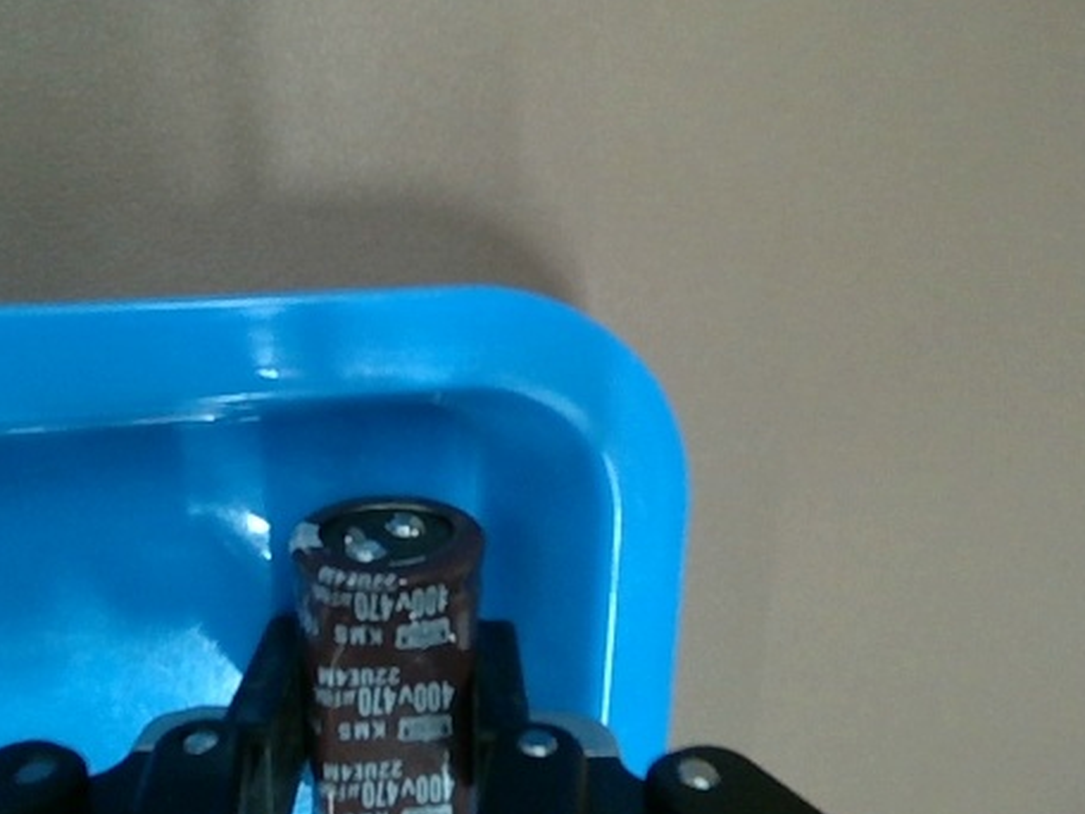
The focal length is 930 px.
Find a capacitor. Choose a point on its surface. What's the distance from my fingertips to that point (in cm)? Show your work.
Where the fingertips would meet: pixel (387, 713), depth ≈ 16.4 cm
Capacitor: pixel (386, 700), depth ≈ 13.2 cm
Ahead = object depth − fingertip depth = 13.2 − 16.4 = -3.2 cm
Right of the fingertips ≈ 0.2 cm
Down from the fingertips ≈ -1.4 cm
Straight-line distance = √(ahead² + right² + down²) = √((-3.2)² + 0.2² + (-1.4)²) = 3.5 cm
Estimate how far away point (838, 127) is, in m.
0.167
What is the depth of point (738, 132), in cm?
16.1
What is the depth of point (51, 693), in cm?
14.6
